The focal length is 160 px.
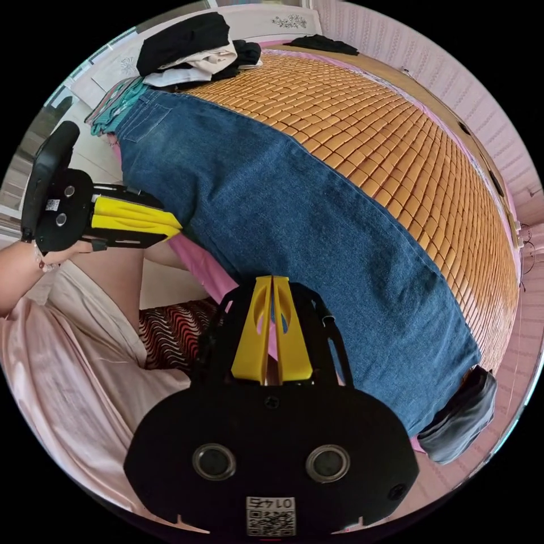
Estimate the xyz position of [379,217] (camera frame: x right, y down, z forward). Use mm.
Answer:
(139, -77, 172)

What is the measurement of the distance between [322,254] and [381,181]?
7.26 inches

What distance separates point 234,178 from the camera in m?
0.189

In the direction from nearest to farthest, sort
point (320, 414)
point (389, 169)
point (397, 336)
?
point (320, 414), point (397, 336), point (389, 169)

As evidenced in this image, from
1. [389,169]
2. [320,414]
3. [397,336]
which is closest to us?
[320,414]

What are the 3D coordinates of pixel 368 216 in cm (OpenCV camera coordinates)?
(12.2, -7.8, 17.4)

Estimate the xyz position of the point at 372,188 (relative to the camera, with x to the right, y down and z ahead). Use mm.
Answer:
(157, -139, 201)

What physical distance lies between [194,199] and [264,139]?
0.464ft

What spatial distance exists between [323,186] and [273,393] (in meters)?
0.220

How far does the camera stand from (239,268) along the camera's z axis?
0.188 meters

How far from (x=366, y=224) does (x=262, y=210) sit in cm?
13.3

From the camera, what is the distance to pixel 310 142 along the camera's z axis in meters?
0.214

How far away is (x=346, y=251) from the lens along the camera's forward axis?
0.176 metres

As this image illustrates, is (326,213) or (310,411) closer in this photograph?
(310,411)

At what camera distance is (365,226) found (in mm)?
174

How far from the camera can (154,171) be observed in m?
0.195

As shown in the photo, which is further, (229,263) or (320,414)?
(229,263)

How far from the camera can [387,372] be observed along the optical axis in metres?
0.168

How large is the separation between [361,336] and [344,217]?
14.9cm

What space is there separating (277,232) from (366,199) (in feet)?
0.425

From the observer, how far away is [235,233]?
0.612ft

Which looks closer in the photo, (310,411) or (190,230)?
(310,411)

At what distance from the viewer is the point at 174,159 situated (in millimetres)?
192
